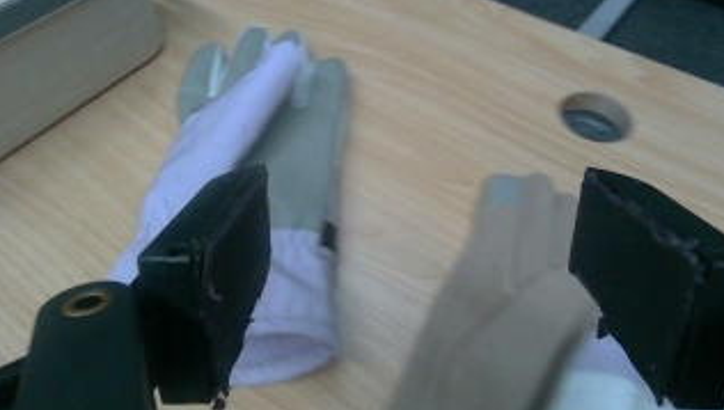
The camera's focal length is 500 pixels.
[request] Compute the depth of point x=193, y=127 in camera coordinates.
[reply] roughly 28.5 centimetres
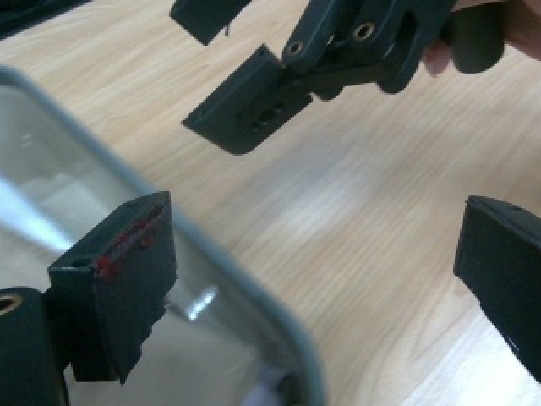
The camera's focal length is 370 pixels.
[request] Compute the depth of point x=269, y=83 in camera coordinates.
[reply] roughly 11.4 centimetres
